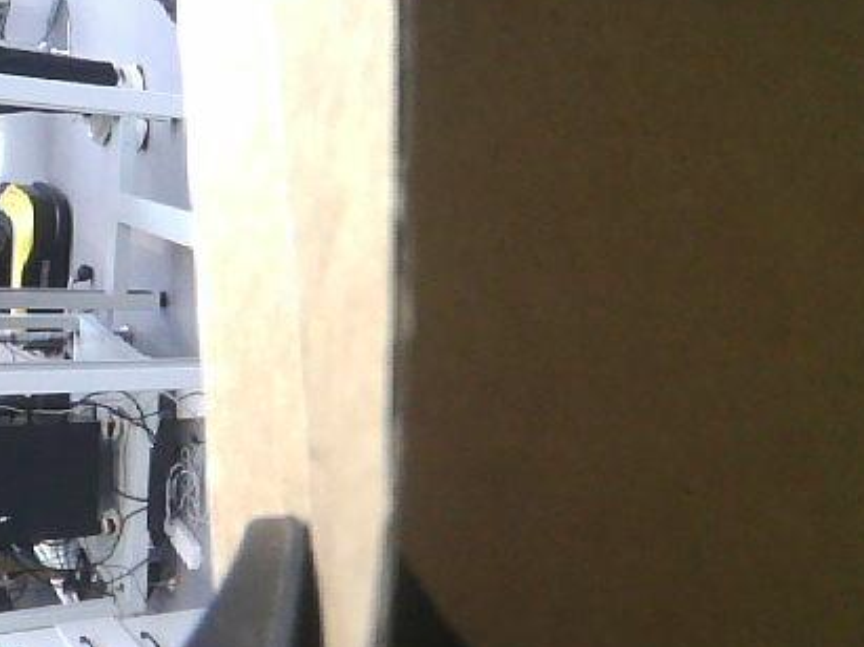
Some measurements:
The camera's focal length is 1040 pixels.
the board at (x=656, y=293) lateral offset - 1.2 inches right.
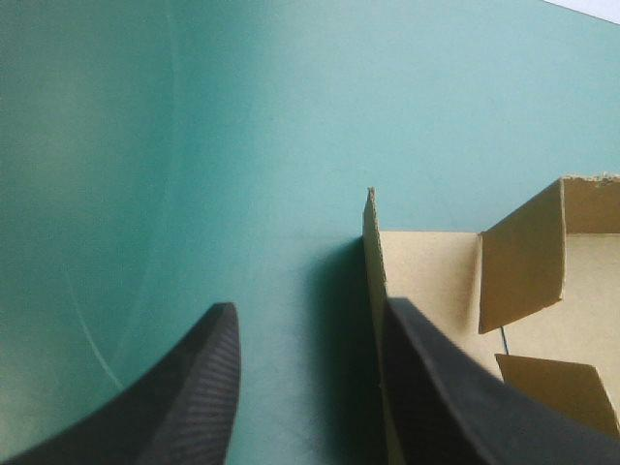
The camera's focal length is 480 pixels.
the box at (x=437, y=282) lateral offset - 4.1 inches right.
